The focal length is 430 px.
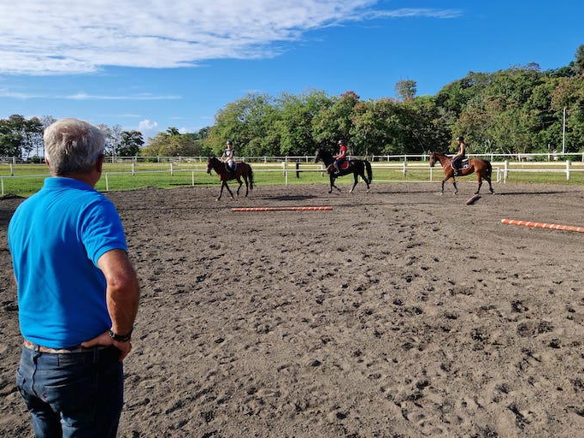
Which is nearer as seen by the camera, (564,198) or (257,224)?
(257,224)

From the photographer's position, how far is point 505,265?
6861mm

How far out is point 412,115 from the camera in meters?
59.0

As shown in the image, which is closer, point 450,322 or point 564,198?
point 450,322

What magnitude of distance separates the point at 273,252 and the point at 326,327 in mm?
3661

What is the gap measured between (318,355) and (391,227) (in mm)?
6915

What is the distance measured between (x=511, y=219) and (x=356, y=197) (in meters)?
7.21

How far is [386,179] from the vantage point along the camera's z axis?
2833 cm

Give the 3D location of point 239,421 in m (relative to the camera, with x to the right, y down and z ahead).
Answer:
(-0.37, 1.46, 3.15)

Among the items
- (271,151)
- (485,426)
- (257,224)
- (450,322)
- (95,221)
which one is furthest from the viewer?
(271,151)

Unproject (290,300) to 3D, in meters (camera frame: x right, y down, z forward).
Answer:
(-0.02, 1.04, 5.56)

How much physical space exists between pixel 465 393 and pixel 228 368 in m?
2.01

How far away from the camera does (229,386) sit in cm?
363

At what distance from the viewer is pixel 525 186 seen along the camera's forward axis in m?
21.2

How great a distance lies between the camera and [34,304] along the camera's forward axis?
1.94 metres

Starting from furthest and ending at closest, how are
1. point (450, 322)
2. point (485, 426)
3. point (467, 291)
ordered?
point (467, 291)
point (450, 322)
point (485, 426)

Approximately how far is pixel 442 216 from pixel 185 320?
888cm

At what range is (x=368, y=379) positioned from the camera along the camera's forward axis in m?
3.64

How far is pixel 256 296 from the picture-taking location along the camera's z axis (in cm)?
578

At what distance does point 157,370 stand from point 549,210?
12.5 metres

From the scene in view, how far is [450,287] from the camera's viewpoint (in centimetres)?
582

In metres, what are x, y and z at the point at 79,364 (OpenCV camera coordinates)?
(-0.87, 0.60, 1.82)

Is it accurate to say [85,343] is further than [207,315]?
No
